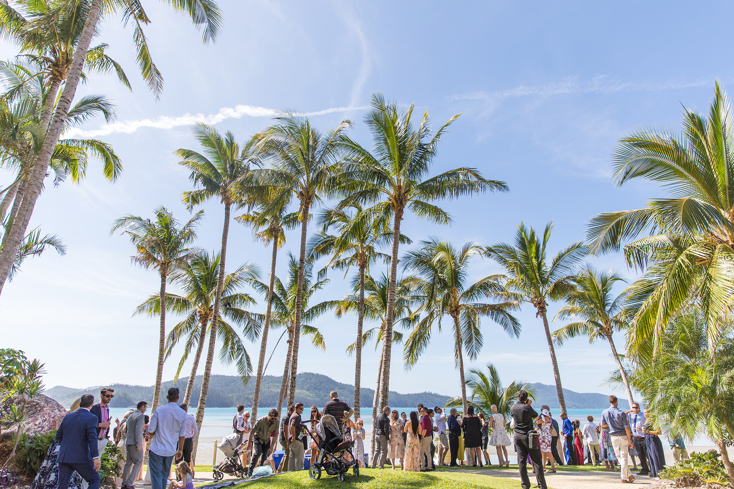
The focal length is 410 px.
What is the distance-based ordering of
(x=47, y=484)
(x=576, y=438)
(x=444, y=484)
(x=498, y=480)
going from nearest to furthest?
(x=47, y=484)
(x=444, y=484)
(x=498, y=480)
(x=576, y=438)

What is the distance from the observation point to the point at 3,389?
7688 millimetres

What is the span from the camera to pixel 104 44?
12609 millimetres

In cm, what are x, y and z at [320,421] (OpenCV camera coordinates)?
(-86, 330, 763)

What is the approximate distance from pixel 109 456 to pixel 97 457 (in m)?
2.88

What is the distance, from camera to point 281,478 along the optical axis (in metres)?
8.16

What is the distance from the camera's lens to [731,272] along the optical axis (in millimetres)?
7648

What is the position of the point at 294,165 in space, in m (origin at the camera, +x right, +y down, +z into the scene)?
(-2.92, -3.20, 16.53)

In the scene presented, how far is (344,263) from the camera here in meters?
22.0

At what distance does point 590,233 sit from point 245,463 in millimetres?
11350

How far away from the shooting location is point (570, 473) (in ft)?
37.7

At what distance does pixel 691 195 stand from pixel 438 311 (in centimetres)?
1233

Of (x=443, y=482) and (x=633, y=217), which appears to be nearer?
(x=443, y=482)

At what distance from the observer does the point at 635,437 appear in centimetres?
1104

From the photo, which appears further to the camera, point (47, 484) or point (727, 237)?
point (727, 237)

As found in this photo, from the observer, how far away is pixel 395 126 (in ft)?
49.9

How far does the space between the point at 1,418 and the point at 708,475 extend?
13.5m

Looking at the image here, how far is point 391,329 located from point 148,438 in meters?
8.29

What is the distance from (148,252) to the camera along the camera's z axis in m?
19.2

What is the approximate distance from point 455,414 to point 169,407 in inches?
380

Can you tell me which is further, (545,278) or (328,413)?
(545,278)

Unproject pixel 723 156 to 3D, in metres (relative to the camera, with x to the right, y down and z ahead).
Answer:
(7.79, -1.93, 8.95)

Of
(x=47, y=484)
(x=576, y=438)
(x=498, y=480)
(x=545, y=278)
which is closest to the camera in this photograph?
(x=47, y=484)
